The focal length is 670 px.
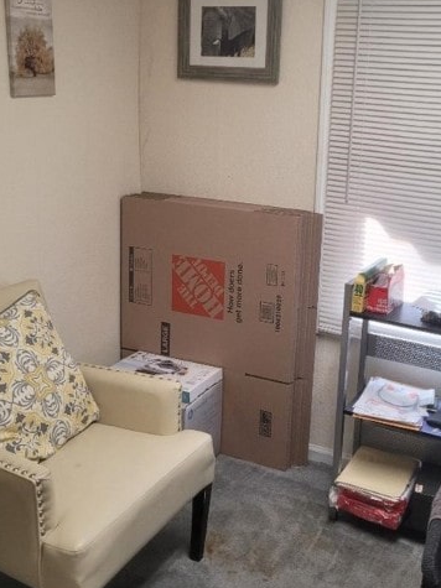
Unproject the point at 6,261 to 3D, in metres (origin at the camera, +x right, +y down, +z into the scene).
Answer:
(-0.78, -0.12, 2.48)

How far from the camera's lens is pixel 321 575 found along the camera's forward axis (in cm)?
235

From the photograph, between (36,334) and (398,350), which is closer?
(36,334)

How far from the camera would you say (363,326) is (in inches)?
107

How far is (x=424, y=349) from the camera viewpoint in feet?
8.77

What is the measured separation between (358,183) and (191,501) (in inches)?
54.2

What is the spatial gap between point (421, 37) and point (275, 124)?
67 cm

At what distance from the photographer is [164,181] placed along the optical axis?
10.0 feet

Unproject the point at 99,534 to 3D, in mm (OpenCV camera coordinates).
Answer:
(-315, 627, 1833)

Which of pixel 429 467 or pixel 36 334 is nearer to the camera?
pixel 36 334

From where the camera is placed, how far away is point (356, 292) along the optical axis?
2.46 meters

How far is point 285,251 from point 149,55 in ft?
3.57

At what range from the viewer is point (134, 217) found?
297 centimetres

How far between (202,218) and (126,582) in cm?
138

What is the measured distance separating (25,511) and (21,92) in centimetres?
143

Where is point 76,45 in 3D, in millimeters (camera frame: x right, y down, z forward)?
(-568, -981, 2606)

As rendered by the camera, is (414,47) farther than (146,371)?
No

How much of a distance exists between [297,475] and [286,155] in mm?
1361

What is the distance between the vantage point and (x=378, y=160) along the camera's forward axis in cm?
260

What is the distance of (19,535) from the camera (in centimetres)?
184

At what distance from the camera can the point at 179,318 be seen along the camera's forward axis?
9.75 feet
